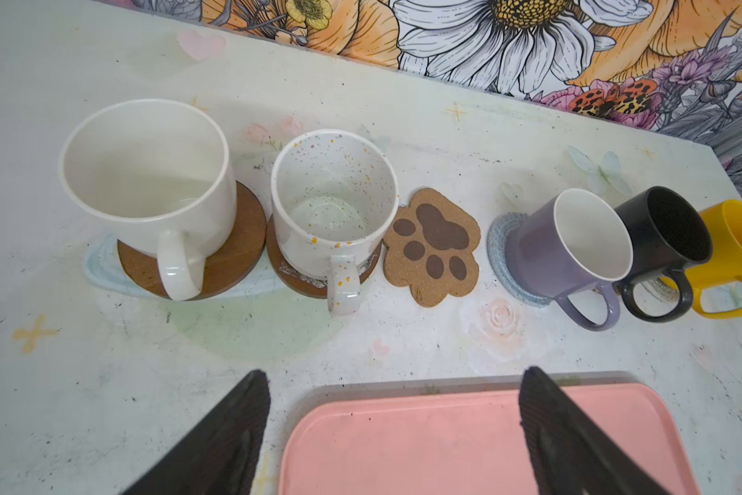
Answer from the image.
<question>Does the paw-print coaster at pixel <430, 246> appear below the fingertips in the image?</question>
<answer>no</answer>
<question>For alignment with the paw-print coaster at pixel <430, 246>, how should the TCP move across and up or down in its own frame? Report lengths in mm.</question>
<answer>39 to the right and 95 down</answer>
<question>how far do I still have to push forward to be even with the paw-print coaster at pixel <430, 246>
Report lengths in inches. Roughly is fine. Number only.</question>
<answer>9</answer>
